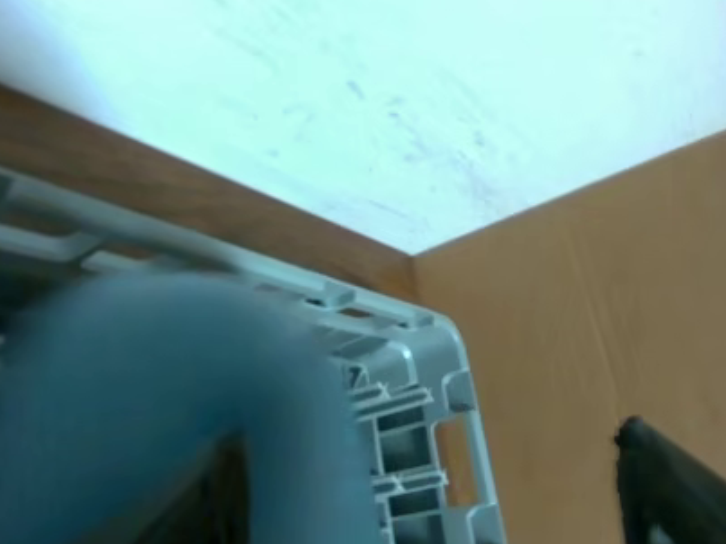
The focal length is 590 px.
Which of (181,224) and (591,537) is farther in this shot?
(591,537)

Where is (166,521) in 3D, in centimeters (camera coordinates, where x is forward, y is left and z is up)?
(6.9, 2.2, -2.8)

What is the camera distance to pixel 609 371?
0.496 m

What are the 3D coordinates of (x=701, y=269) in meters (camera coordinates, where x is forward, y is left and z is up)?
(0.462, -0.284, 0.002)

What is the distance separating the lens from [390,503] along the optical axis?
437 mm

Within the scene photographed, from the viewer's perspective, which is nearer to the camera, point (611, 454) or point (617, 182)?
point (611, 454)

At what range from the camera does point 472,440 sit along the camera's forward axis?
1.362 ft

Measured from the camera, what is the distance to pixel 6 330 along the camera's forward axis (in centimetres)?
28.2

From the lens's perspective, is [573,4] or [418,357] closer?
[573,4]

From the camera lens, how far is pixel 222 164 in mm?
427

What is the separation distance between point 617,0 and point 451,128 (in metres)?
0.142

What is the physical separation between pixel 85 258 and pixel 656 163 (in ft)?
1.523

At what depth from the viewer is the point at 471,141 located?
448 millimetres

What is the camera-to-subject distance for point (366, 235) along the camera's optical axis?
580 mm

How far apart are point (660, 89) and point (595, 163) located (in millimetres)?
100

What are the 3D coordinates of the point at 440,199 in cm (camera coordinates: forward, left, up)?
(53.3, -7.2, 6.7)

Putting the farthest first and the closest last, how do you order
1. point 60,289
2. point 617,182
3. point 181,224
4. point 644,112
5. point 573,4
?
point 617,182 > point 644,112 > point 181,224 > point 573,4 > point 60,289

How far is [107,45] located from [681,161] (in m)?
0.449

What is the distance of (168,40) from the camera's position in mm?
313

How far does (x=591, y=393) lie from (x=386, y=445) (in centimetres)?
19.3

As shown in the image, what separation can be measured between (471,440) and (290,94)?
26.6cm

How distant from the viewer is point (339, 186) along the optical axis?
0.484 metres

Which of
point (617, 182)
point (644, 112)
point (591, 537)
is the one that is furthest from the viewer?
point (617, 182)
